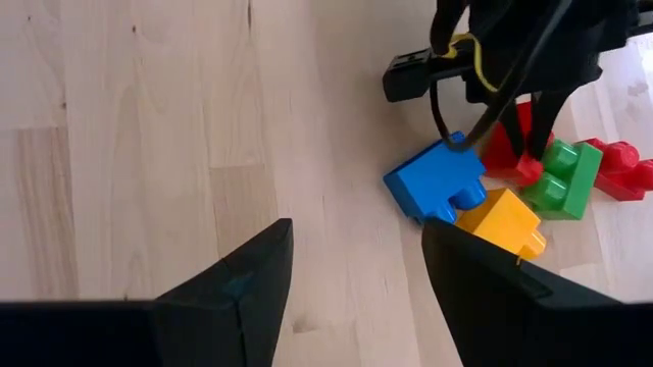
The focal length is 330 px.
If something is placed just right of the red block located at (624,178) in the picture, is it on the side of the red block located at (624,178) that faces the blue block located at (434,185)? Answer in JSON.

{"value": "no"}

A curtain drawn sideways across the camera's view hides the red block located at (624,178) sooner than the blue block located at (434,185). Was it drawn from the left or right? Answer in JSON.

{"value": "right"}

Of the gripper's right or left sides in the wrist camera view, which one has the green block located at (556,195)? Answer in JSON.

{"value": "right"}

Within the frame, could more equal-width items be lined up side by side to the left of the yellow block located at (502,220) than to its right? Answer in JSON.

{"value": "yes"}

